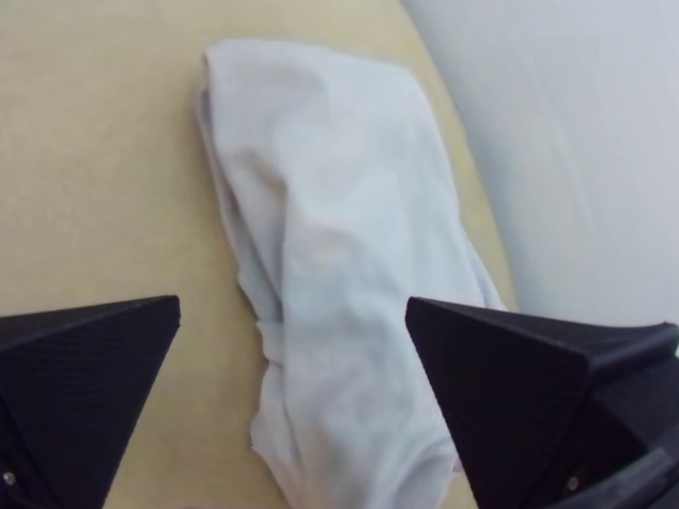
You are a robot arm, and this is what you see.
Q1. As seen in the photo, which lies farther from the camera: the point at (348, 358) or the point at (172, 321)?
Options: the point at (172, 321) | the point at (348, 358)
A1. the point at (348, 358)

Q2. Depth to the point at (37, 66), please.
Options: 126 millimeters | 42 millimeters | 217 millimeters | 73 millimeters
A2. 126 millimeters

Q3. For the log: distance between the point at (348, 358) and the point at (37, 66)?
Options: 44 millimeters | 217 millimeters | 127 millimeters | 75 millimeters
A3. 217 millimeters

